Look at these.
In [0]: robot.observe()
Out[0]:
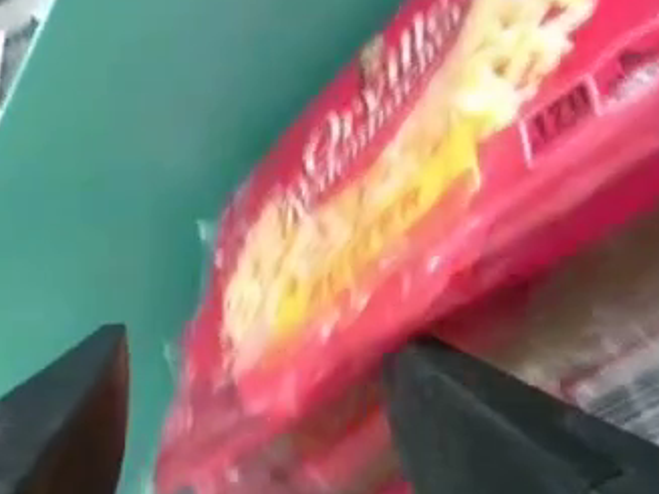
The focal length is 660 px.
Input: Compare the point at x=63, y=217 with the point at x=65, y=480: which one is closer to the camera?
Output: point at x=65, y=480
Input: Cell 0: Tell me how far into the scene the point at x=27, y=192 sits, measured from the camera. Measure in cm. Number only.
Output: 21.0
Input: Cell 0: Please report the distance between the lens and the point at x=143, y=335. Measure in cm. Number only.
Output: 25.7
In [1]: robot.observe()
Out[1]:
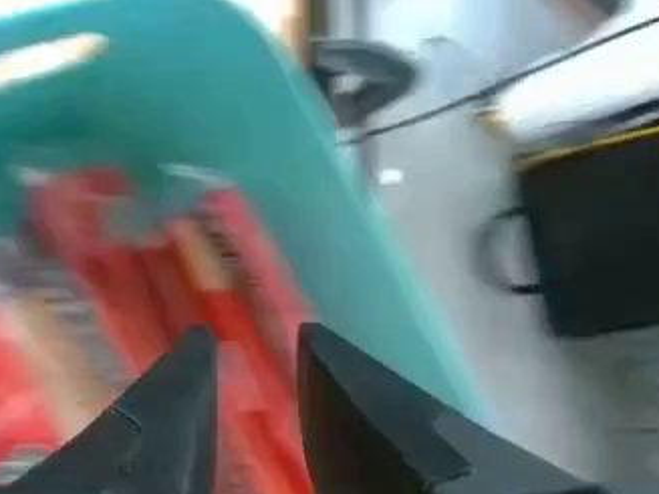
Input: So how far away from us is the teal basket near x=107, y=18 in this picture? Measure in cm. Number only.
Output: 22.3
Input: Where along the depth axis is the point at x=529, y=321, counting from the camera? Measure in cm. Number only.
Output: 234.5
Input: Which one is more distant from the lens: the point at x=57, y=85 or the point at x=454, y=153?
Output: point at x=454, y=153
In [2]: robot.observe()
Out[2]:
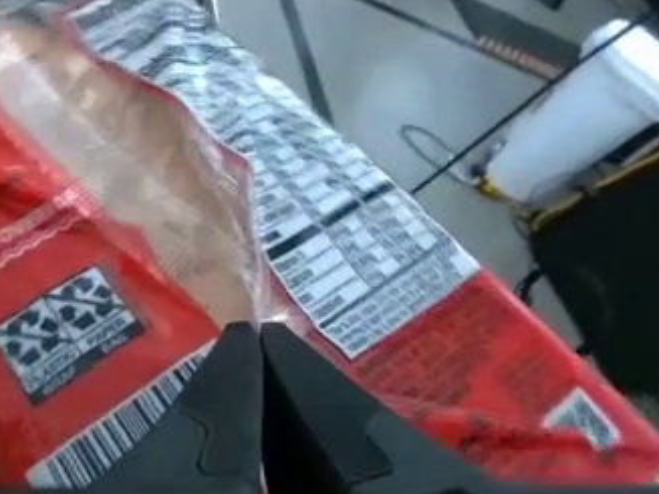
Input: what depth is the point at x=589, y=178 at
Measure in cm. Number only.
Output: 256.1
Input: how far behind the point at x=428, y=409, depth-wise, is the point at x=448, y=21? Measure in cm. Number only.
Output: 325.2
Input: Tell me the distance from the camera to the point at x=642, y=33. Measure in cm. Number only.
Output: 245.8
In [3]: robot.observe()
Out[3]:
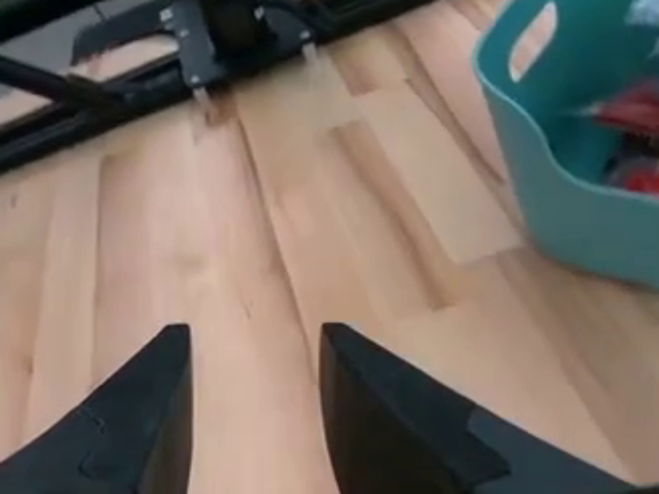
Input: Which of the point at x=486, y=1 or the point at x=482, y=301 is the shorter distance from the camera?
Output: point at x=482, y=301
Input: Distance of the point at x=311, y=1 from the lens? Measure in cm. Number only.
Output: 63.9
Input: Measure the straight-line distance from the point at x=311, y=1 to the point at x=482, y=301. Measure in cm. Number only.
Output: 38.6
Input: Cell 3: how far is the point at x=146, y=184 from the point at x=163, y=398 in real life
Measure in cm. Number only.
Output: 49.0
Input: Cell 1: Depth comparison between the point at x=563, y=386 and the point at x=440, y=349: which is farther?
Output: point at x=563, y=386
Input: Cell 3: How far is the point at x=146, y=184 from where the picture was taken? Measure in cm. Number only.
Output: 54.0
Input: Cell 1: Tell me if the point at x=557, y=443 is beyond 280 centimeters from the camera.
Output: nope
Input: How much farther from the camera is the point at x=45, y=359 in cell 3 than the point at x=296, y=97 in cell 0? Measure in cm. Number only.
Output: 20.4
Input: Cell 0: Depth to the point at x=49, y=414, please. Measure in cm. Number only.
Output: 6.8
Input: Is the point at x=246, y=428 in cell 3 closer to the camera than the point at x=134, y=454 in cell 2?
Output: nope
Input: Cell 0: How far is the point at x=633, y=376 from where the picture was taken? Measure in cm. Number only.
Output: 14.1
